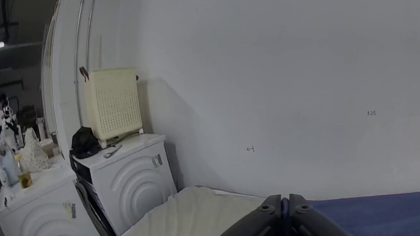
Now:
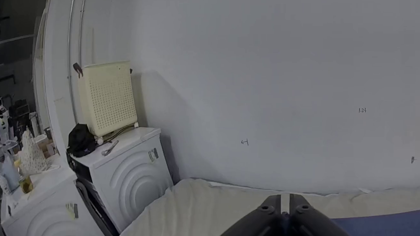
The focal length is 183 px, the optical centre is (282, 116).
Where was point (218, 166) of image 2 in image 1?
[223, 174]
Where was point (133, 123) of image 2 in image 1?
[138, 130]
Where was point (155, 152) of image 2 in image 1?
[159, 158]
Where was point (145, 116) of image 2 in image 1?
[150, 123]
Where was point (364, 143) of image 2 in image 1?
[373, 146]
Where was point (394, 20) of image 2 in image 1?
[398, 19]
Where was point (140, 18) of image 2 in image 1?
[146, 25]
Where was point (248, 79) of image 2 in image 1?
[253, 84]
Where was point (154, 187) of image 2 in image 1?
[157, 194]
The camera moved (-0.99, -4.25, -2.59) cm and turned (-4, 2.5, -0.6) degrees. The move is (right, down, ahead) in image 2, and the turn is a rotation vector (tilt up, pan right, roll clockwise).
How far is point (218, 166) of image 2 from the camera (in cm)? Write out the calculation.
Match in image 1: (223, 174)
Lens distortion: small
Corrected for the turn = (223, 174) rotated by (4, -2.5, 0.6) degrees = (215, 160)
Shift in y = 160 - 166 = -6 px, too small to triangulate
Depth by eye ≈ 114.1 cm
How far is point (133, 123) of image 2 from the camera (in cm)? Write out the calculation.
Match in image 1: (138, 130)
Lens distortion: too large to triangulate
Depth by eye ≈ 103.8 cm
